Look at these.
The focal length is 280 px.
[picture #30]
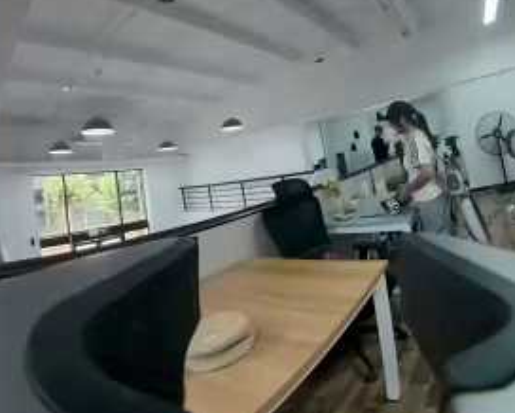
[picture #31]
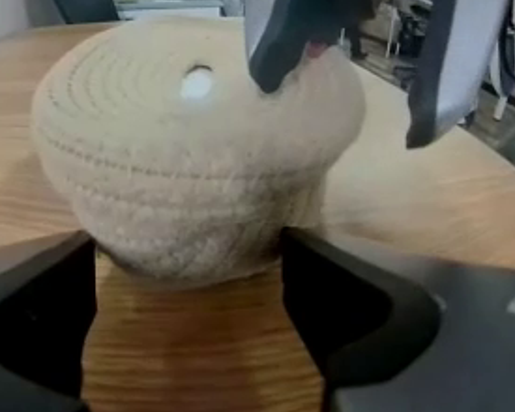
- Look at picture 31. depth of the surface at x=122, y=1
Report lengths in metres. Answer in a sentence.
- By my estimate, the surface at x=122, y=1 is 1.14 m from the camera.
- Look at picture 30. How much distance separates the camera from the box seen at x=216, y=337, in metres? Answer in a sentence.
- Seen from the camera, the box seen at x=216, y=337 lies at a depth of 0.85 m.
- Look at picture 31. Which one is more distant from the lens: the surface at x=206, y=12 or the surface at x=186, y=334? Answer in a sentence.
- Ranking the surface at x=206, y=12 and the surface at x=186, y=334 by depth, the farther comes out as the surface at x=206, y=12.
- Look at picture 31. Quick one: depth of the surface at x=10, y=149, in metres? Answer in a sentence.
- Measured from the camera, the surface at x=10, y=149 is 0.18 m away.
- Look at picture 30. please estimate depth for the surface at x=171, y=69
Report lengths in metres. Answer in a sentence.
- Seen from the camera, the surface at x=171, y=69 lies at a depth of 5.37 m.
